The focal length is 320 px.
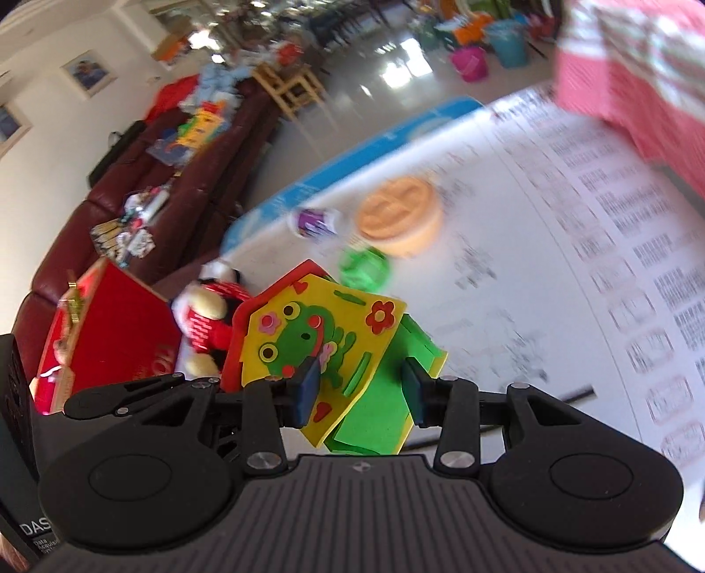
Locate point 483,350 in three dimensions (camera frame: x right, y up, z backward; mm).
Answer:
(109, -58, -276)

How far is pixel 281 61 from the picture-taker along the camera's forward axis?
8.015 feet

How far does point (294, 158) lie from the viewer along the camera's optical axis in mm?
2022

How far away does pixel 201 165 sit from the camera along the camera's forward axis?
1705mm

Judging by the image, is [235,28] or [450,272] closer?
[450,272]

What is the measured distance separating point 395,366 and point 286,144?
2.436 meters

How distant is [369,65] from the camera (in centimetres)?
259.0

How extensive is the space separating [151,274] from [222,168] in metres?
0.854

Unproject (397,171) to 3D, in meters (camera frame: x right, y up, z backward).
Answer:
(0.055, 0.171, -0.480)

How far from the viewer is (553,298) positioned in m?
0.264

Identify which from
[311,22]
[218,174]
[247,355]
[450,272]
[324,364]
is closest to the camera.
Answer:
[324,364]

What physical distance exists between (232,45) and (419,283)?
491.9cm

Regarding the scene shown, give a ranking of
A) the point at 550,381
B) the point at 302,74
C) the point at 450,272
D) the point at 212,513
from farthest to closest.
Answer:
the point at 302,74, the point at 450,272, the point at 550,381, the point at 212,513

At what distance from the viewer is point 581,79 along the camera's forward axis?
264 millimetres

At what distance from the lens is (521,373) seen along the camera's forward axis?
24.7 cm

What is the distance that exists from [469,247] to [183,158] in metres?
2.275

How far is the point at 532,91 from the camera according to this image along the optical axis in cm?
38.0

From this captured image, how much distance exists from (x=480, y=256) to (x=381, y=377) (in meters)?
0.239

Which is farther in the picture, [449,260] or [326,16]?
[326,16]

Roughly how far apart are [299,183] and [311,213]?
0.204 m

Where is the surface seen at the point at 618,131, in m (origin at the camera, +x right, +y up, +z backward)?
(0.346, 0.206, -0.307)

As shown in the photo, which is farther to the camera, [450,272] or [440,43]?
[440,43]

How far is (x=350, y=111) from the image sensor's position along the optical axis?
6.756 feet
